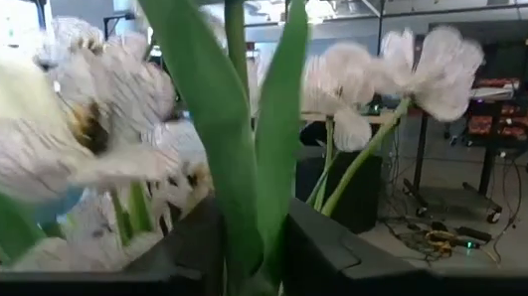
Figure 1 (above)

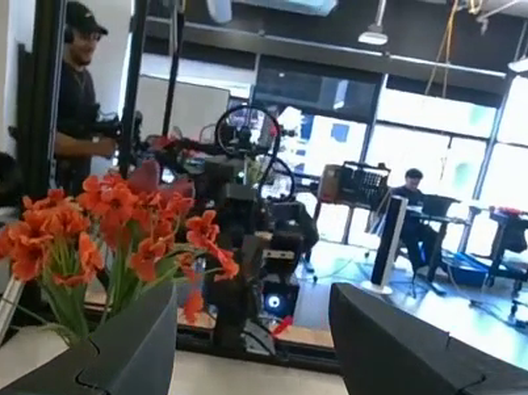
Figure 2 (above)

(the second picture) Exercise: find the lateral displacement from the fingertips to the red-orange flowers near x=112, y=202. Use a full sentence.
The left-right offset of the red-orange flowers near x=112, y=202 with respect to the end effector is 114 millimetres to the left.
